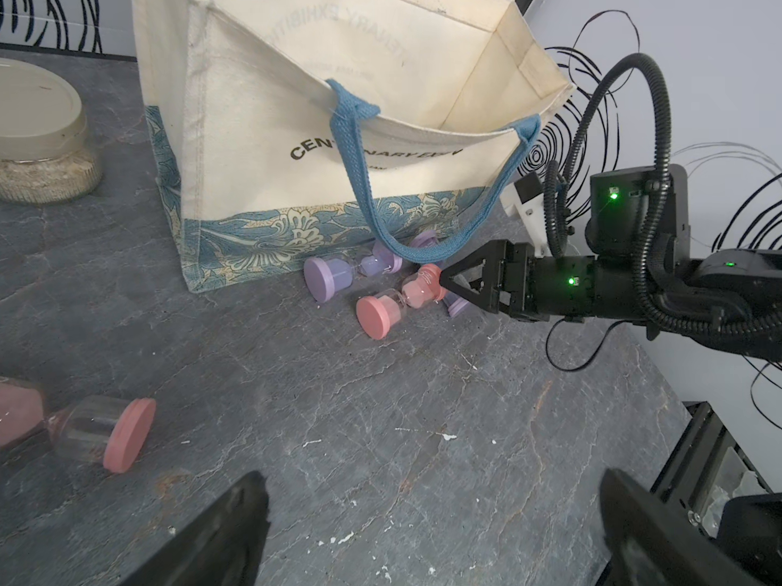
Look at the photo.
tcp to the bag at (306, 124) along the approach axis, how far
20.6cm
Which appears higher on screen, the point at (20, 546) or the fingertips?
the fingertips
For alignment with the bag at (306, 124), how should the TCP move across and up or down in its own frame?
left 8.8cm; up 6.6cm
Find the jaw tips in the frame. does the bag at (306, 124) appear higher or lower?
higher
